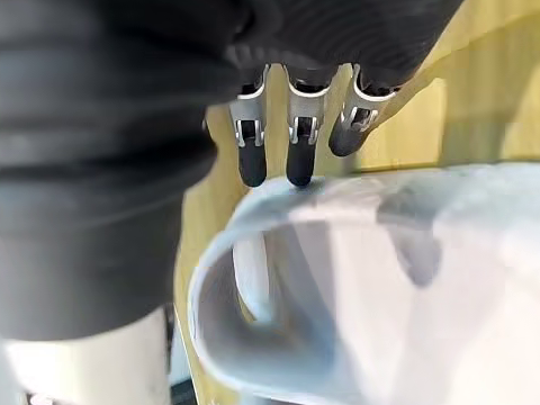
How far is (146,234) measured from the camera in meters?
0.054

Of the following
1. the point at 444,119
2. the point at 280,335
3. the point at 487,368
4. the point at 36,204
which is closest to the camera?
the point at 36,204

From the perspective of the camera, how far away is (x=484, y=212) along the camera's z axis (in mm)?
102

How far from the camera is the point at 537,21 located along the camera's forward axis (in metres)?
0.096

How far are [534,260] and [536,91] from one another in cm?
5.5

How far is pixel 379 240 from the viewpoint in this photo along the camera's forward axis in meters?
0.132

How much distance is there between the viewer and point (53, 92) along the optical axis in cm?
3.7

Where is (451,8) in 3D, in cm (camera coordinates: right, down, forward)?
(3.7, -4.0, 6.7)

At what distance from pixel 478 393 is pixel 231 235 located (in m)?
0.102

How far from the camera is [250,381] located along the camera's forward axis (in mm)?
162

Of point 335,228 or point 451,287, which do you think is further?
point 335,228

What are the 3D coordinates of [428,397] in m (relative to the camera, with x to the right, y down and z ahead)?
(0.056, 0.070, 0.122)

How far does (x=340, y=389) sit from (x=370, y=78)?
0.422 ft

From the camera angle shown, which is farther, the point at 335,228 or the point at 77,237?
the point at 335,228

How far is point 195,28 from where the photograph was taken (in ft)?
0.148

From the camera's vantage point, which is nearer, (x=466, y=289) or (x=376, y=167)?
(x=466, y=289)

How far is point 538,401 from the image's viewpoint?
0.093 m

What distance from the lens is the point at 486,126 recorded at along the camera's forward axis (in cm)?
12.0

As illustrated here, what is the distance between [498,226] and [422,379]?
0.065m

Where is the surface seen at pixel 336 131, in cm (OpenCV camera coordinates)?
(2.9, -3.1, 14.5)

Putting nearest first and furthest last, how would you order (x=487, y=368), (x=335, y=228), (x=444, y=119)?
(x=487, y=368), (x=444, y=119), (x=335, y=228)

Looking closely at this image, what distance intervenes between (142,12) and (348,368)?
155mm
